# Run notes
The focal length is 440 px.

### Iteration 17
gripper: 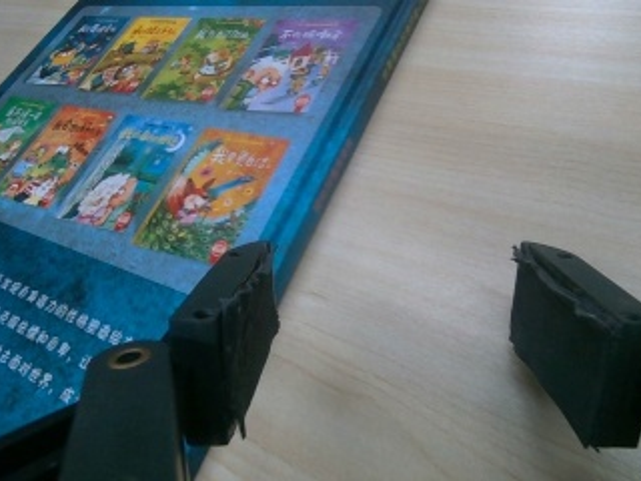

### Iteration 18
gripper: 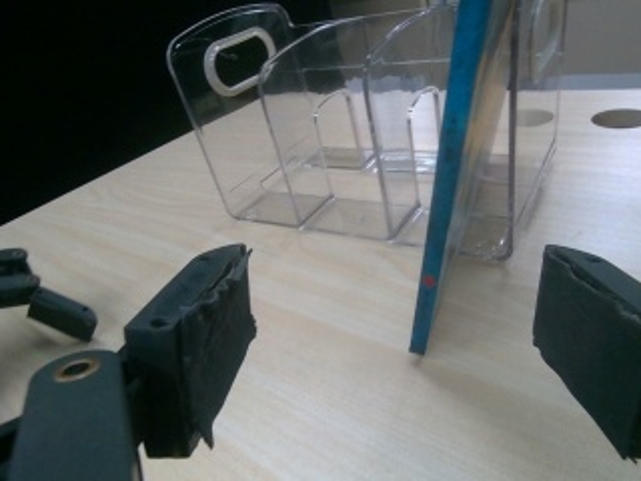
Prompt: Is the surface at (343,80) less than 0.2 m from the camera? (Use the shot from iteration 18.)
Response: No

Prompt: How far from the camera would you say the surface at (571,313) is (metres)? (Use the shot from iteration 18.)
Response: It's roughly 0.082 m from the lens.

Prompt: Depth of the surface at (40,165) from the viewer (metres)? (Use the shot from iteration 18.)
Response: Close to 1.129 m.

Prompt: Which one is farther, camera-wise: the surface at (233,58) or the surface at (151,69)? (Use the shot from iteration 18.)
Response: The surface at (151,69) lies farther out.

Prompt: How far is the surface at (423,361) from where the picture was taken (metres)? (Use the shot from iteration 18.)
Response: Depth: 0.210 m.

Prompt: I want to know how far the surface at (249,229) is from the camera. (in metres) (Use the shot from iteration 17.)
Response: The depth is 0.148 m.

